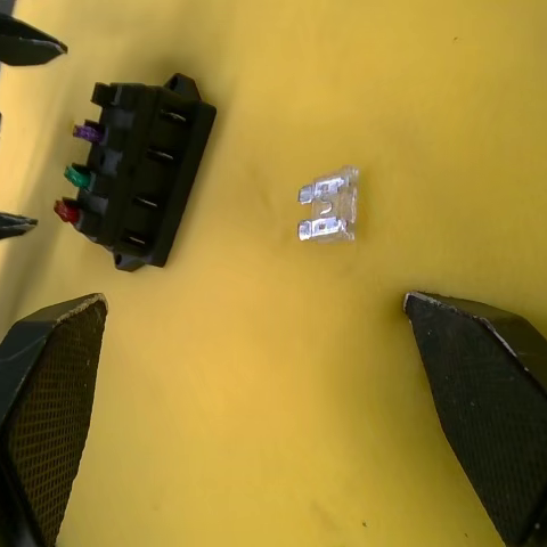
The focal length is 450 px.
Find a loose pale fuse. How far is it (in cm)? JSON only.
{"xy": [328, 206], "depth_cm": 11.4}
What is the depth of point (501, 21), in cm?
9.2
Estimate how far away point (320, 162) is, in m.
0.12
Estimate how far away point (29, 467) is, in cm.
6.2
